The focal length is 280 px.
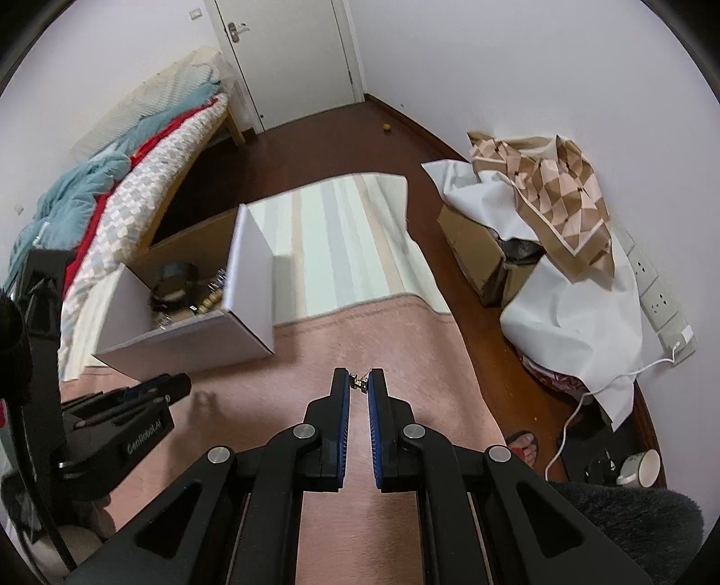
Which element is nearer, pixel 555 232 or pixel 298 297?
pixel 298 297

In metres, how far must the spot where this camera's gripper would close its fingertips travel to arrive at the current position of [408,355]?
0.08

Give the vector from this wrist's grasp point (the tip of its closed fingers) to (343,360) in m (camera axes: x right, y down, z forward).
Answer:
(-0.013, 0.005, 0.079)

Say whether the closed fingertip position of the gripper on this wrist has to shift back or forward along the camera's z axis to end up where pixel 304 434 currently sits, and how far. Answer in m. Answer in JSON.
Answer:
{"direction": "back", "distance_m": 0.056}

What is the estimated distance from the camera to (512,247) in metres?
0.56

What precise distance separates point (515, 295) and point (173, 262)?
2.093 ft

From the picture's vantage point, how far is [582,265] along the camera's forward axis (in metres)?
0.42

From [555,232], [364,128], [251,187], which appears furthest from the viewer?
[364,128]

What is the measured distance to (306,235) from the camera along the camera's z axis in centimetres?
29.5

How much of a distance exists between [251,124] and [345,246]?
2.24 metres

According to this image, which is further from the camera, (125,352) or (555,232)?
(555,232)

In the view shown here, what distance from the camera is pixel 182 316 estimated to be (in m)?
0.26

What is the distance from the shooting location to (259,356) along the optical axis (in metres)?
0.22

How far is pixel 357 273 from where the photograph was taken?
0.826ft

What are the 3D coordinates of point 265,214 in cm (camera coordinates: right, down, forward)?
(-12.2, -11.9, 33.6)

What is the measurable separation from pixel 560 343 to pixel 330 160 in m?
1.31

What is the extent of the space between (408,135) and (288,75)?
115.3cm

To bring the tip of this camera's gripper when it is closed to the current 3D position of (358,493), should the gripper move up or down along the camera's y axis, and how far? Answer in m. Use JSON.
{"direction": "down", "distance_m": 0.087}

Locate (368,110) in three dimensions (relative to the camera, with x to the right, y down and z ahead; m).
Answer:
(0.080, -1.478, 1.718)

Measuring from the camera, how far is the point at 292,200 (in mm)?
341

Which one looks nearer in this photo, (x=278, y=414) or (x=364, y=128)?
(x=278, y=414)

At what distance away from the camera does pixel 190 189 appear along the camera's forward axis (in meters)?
1.51

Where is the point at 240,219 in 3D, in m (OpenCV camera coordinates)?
(-0.100, -0.074, 0.215)

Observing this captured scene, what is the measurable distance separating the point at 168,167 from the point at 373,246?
2.965 feet

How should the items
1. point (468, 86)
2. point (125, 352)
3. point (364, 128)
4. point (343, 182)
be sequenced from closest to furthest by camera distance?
point (125, 352) → point (343, 182) → point (468, 86) → point (364, 128)

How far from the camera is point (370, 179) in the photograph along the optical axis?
13.74 inches

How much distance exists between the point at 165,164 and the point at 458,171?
96.3 cm
